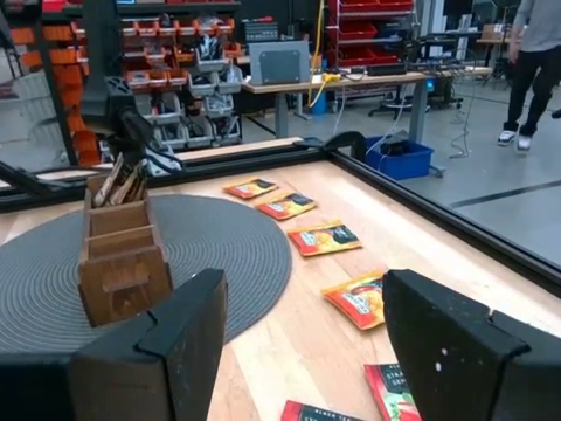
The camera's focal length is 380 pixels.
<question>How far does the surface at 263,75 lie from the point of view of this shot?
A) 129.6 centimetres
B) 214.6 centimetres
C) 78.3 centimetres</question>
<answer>B) 214.6 centimetres</answer>
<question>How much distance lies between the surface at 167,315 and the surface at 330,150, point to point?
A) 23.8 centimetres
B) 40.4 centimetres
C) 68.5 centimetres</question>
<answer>C) 68.5 centimetres</answer>
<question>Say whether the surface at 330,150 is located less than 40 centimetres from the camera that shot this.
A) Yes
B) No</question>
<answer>B) No</answer>
